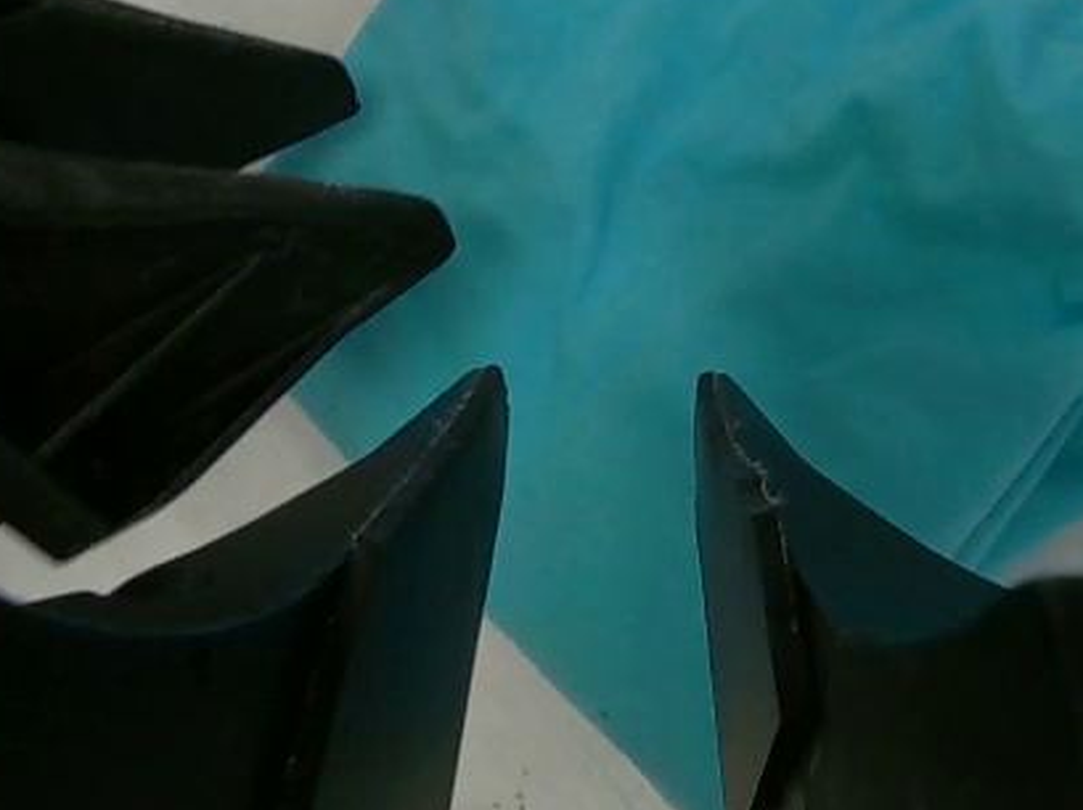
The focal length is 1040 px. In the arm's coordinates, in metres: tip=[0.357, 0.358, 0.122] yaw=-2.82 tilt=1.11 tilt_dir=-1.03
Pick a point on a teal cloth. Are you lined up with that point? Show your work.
Teal cloth: at (785, 101)
Going straight down, the gripper lands at: (790, 424)
Gap right in the picture ≈ 0.012 m
Gap up in the picture ≈ 0.064 m
Picture right, in the arm's axes = (cos(yaw), sin(yaw)) = (cos(-2.82), sin(-2.82)) = (-0.949, -0.316)
Picture up, in the arm's axes = (-sin(yaw), cos(yaw)) = (0.316, -0.949)
Move = gap right × picture right + gap up × picture up = 0.012 × (-0.949, -0.316) + 0.064 × (0.316, -0.949) = (0.009, -0.065) m
Target = tip + move = (0.357, 0.358) + (0.009, -0.065) = (0.366, 0.293) m
Length of the move = √(0.009² + (-0.065)²) = 0.066 m
Lined up (within 0.02 m)? 0.066 ≥ 0.02, so no
